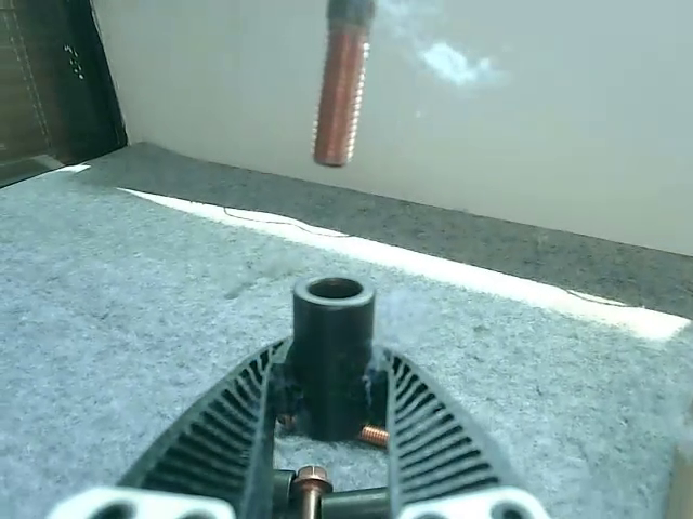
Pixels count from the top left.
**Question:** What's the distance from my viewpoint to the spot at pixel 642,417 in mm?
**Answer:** 270 mm

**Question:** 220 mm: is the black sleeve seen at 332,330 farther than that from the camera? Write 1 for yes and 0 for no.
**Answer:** 0

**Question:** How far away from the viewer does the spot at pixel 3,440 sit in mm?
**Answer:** 271 mm

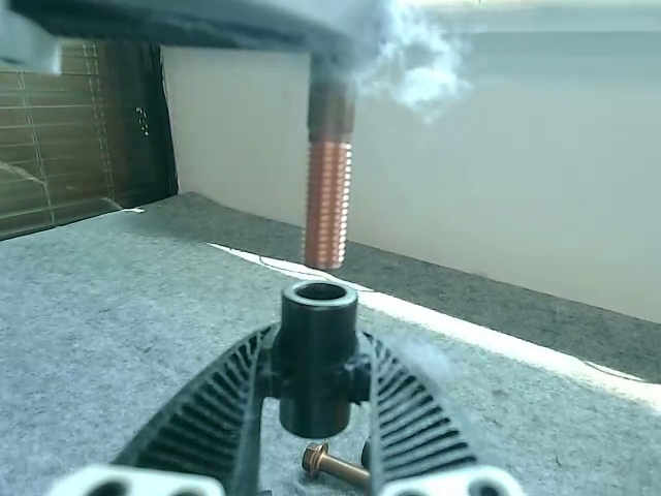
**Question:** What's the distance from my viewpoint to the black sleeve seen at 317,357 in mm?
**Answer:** 110 mm

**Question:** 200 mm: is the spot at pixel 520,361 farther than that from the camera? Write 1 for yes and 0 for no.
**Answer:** 1

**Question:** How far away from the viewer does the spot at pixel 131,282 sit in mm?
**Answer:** 495 mm

